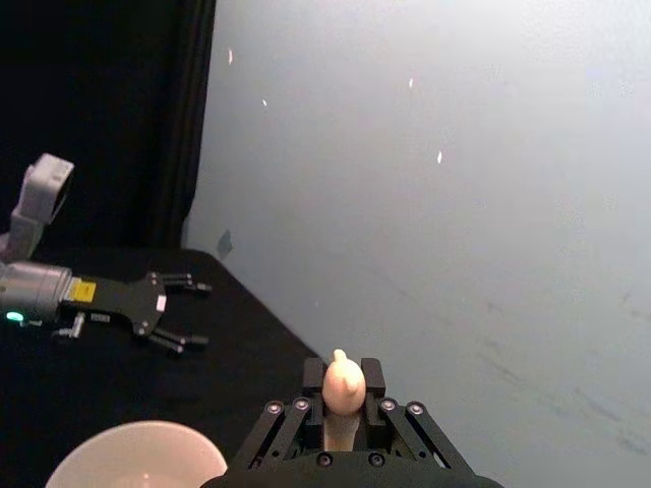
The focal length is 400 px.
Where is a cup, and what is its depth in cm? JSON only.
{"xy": [133, 447], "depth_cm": 35.0}
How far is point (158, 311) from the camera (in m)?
0.43
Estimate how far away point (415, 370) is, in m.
0.53
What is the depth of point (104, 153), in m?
0.91
